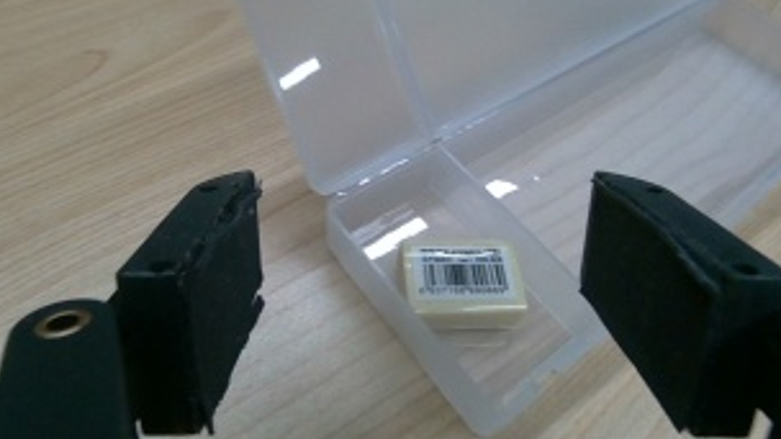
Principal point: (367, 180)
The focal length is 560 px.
(1) position of the eraser wrt camera, x right, y up, z backward, units centimetres?
Solution: 2.6, -2.7, -15.1
